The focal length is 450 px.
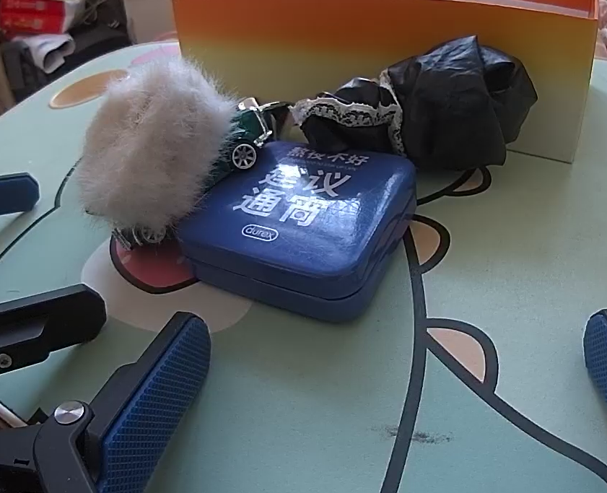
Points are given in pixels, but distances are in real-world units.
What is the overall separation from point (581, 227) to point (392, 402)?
3.62 inches

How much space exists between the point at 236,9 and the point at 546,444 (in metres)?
0.220

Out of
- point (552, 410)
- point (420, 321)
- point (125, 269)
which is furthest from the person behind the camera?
point (125, 269)

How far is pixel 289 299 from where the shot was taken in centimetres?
12.2

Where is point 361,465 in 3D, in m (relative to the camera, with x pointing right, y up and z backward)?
(0.010, -0.048, -0.090)

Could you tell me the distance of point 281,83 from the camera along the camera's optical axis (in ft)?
0.715

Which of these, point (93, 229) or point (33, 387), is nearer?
point (33, 387)

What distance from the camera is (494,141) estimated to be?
138 mm

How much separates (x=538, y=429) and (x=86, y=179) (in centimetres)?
14.7

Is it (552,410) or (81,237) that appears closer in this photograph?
(552,410)

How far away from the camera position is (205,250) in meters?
0.130

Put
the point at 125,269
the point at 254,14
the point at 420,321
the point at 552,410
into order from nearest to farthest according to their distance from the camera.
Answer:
the point at 552,410, the point at 420,321, the point at 125,269, the point at 254,14

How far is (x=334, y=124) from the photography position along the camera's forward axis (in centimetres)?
14.2

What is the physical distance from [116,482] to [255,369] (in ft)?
0.166

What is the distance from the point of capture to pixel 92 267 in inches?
6.24

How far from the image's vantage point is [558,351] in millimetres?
101

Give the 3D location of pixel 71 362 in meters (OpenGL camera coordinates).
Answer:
(-0.074, -0.038, -0.126)

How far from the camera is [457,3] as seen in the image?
0.475 ft

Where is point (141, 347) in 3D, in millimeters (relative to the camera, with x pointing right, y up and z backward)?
(-50, -31, -128)

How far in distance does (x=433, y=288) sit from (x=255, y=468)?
7.0 cm

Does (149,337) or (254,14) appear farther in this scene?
(254,14)

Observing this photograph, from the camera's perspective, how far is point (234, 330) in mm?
124

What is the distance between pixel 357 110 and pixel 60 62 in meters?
1.453
